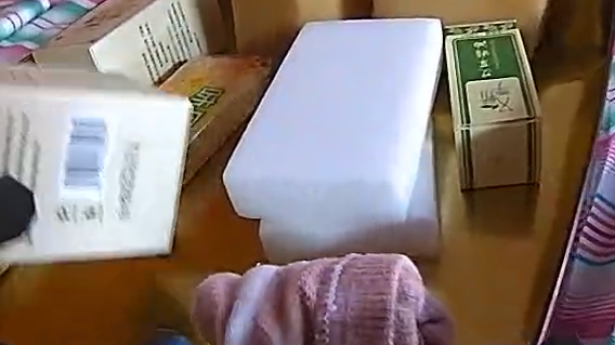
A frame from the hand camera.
> Tell me the distance from the camera to the small carton located at (493, 95).
Maybe 233 mm.
> Would the small carton located at (493, 95) go between two walls 10 mm apart?
no
> What's the distance to the pink sock from the camera position?
I'd estimate 146 mm.
> How far does the white foam block located at (324, 163) lie from the point of view of this shot?
Approximately 206 mm.
